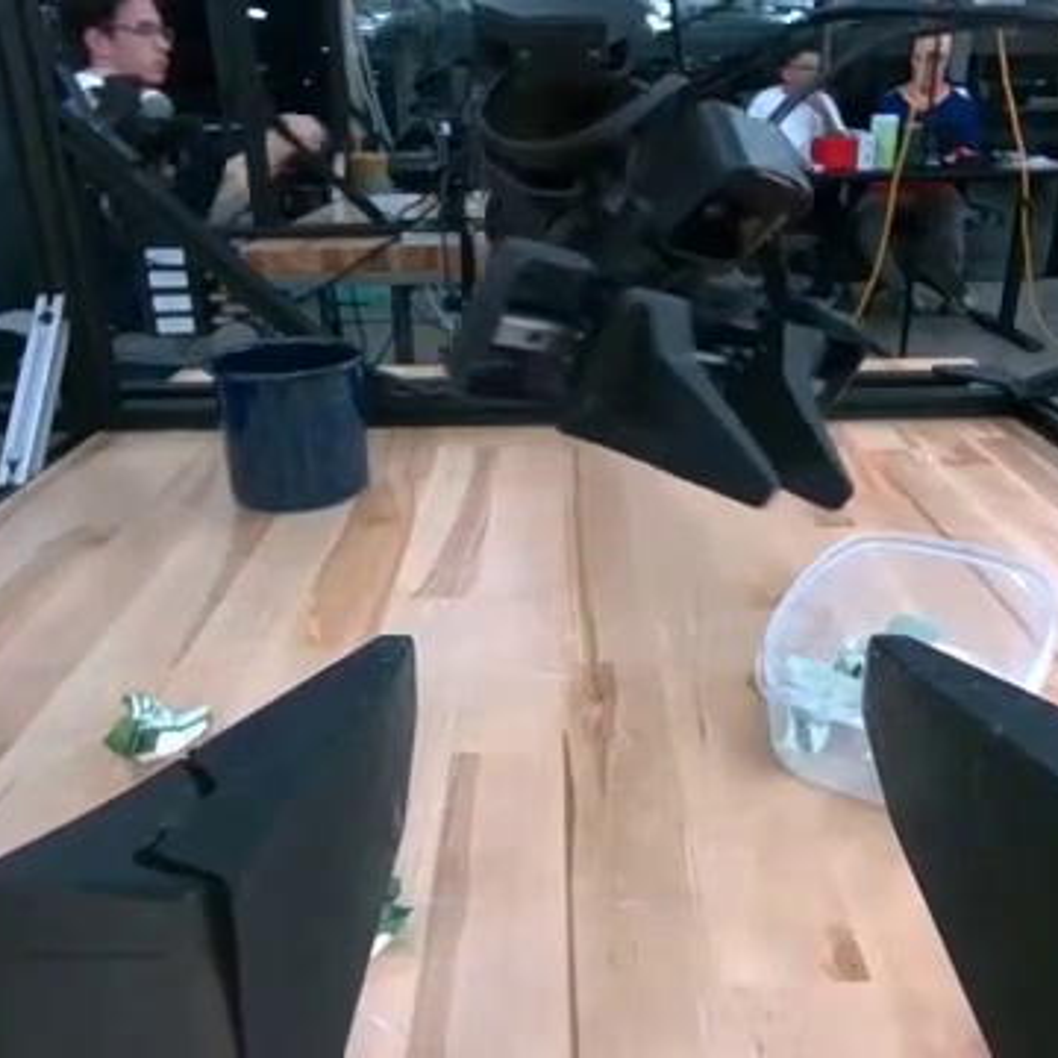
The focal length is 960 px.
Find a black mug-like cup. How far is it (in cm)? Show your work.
Location: (289, 380)
Opposite edges: (225, 432), (362, 415)
Size in pixels = √((362 − 225)² + (432 − 415)²) = 138 px
Real size ≈ 8.3 cm
Distance = focal length × real size ÷ size in pixels = 960 × 8.3 ÷ 138 = 57.7 cm
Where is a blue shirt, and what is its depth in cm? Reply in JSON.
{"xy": [953, 127], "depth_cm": 350.9}
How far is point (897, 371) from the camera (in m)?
0.804
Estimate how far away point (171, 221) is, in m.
0.704
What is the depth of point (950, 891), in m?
0.089
